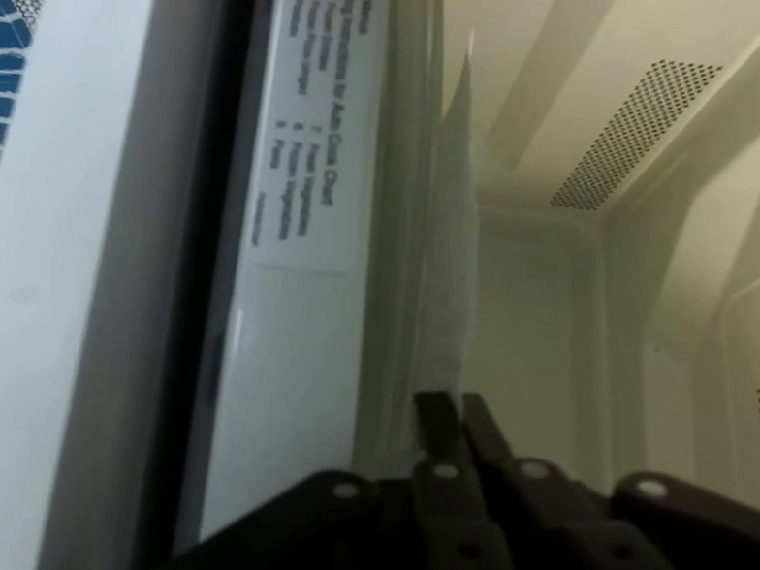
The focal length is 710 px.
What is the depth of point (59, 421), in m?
0.103
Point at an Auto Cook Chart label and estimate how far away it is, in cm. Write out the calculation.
Pixel: (320, 127)
Endpoints: (259, 128), (376, 138)
Apparent size = sqrt((376 - 259)^2 + (138 - 128)^2) = 117 px
True size ≈ 2.9 cm
Depth = focal length * true size / apparent size = 710 * 2.9 / 117 = 17.6 cm
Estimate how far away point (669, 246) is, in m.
0.417
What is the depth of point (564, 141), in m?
0.429
